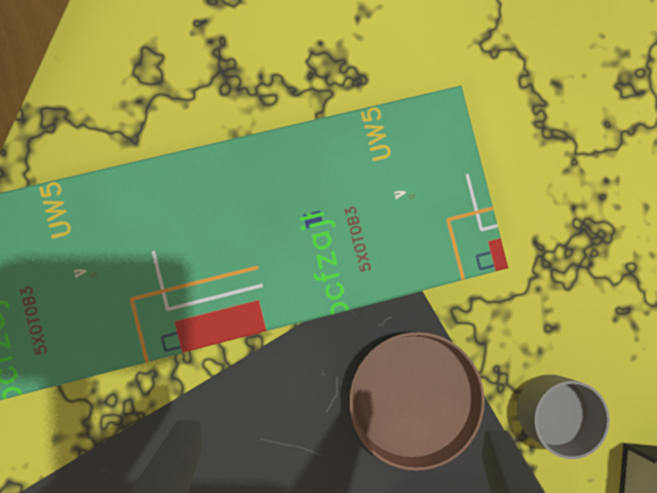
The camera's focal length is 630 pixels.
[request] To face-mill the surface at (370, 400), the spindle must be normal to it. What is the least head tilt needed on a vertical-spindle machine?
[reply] 0°
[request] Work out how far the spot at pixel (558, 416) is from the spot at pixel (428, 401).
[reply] 56 millimetres
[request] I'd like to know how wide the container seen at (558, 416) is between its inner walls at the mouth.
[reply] 29 millimetres
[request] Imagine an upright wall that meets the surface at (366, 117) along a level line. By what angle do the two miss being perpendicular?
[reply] 0°
